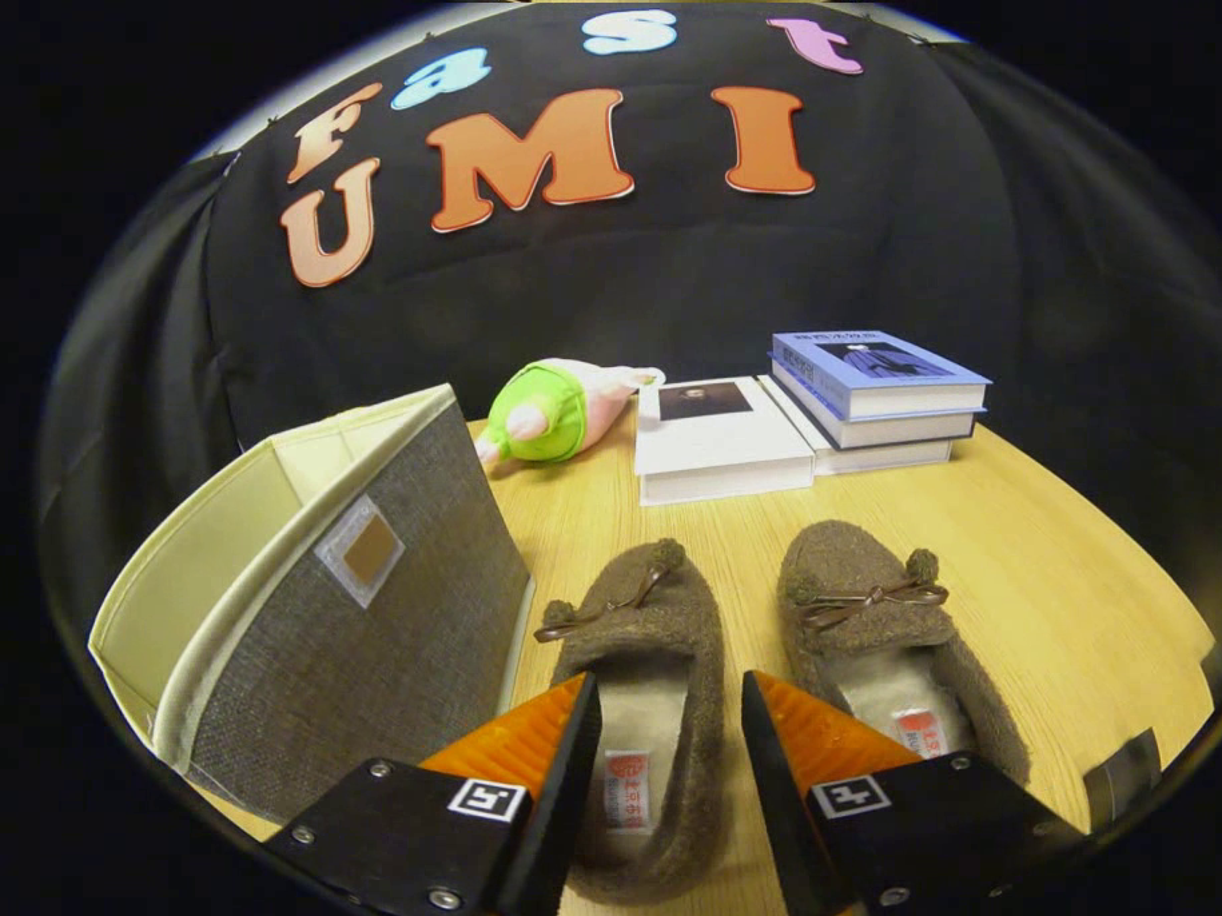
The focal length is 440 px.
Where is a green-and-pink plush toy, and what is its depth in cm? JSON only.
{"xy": [561, 398], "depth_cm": 40.8}
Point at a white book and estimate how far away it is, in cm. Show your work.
Location: (721, 449)
Edges: (636, 447), (794, 429)
Span in pixels = sqrt((794 - 636)^2 + (447 - 429)^2) = 159 px
Real span: about 15.5 cm
Distance from the camera = focal length * real span / span in pixels = 440 * 15.5 / 159 = 42.9 cm
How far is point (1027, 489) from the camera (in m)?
0.33
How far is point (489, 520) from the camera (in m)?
0.23
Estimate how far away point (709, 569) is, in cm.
30.2
